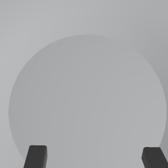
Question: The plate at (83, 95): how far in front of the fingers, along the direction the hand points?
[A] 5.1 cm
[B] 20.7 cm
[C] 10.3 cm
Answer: C

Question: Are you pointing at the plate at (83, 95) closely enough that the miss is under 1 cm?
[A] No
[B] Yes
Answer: A

